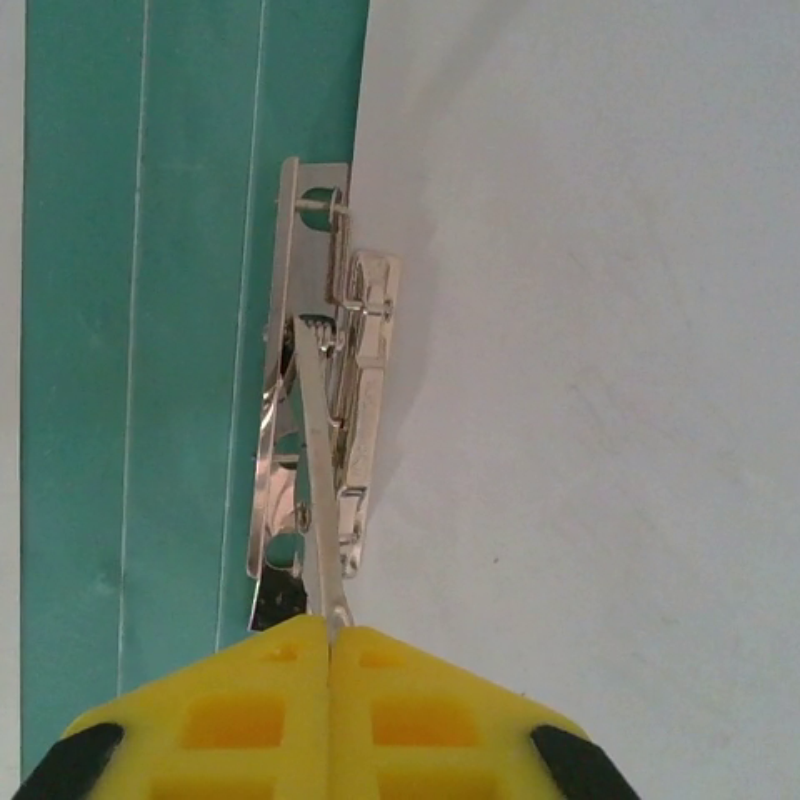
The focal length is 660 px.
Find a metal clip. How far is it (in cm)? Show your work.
Position in the image: (332, 292)
Edges: (302, 602), (346, 165)
Apparent size = √((346 − 302)² + (602 − 165)²) = 439 px
Real size ≈ 8.7 cm
Depth = focal length × real size / apparent size = 660 × 8.7 / 439 = 13.1 cm
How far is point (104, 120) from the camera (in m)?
0.111
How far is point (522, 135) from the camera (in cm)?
13.4
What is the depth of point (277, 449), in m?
0.128
